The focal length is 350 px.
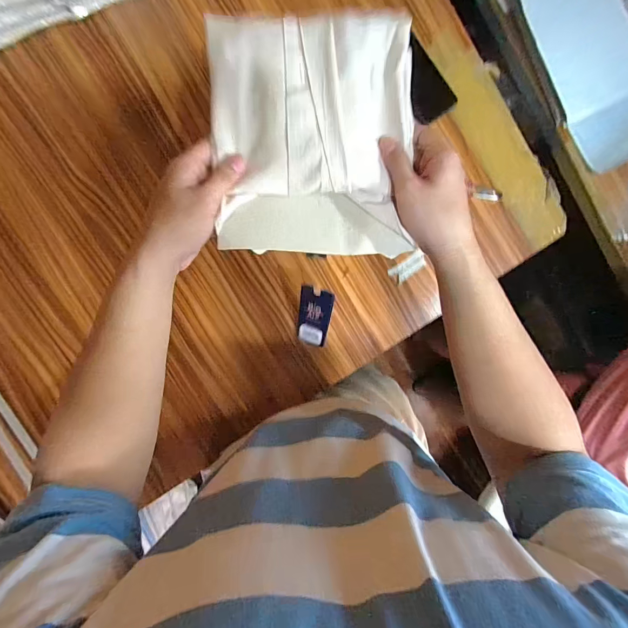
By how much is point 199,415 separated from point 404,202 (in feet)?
1.36

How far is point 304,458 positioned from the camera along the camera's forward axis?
36.6 centimetres

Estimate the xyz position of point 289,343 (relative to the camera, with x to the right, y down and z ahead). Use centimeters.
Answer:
(-3.8, 4.6, 54.7)

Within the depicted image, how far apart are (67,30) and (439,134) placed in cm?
58.3

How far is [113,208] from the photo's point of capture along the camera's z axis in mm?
511

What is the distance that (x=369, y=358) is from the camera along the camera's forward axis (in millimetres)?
565

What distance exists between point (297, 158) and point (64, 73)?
0.43 metres

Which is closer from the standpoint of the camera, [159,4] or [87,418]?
[87,418]

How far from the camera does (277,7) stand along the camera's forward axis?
560mm

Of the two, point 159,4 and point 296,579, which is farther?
point 159,4

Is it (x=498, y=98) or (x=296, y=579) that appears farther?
(x=498, y=98)

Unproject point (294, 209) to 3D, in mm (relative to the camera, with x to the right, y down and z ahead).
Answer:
(-21, -110, 370)

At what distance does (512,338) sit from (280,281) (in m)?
0.33

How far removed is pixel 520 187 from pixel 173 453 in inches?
28.18

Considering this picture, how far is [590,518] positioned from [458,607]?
143 mm

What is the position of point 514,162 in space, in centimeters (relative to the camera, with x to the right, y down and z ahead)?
(34.7, -26.2, 60.3)

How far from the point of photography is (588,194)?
0.65m

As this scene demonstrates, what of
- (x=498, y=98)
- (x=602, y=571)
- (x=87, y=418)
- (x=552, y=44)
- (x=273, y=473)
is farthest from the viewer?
(x=552, y=44)

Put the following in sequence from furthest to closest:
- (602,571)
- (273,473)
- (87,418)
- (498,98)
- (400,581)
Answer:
(498,98) → (273,473) → (87,418) → (602,571) → (400,581)

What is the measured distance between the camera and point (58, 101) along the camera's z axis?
19.73 inches

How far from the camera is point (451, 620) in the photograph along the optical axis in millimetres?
180

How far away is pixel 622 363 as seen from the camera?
1.797ft

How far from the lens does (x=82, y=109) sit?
1.657ft
